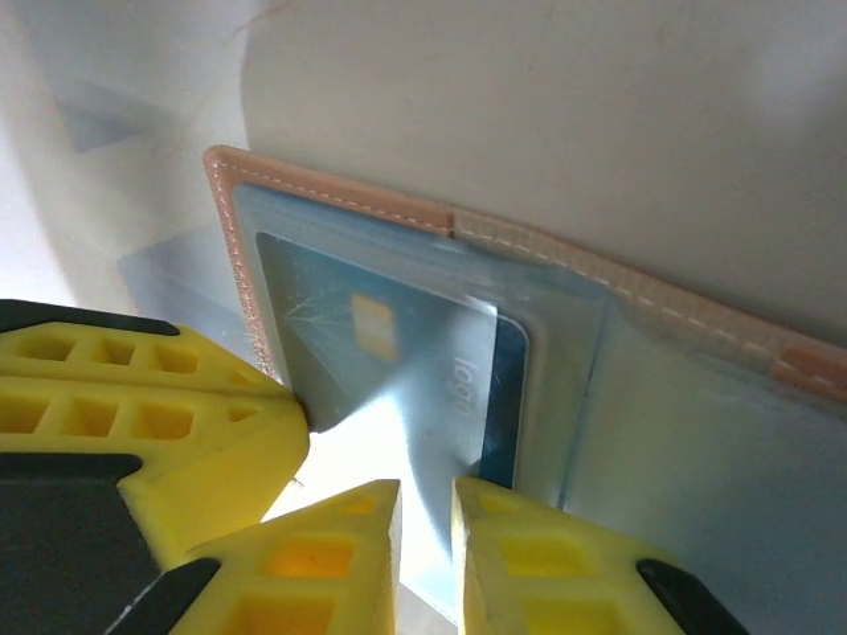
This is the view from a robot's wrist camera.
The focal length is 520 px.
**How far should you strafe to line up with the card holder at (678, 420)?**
right 0.03 metres

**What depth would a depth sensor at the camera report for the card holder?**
approx. 0.07 metres

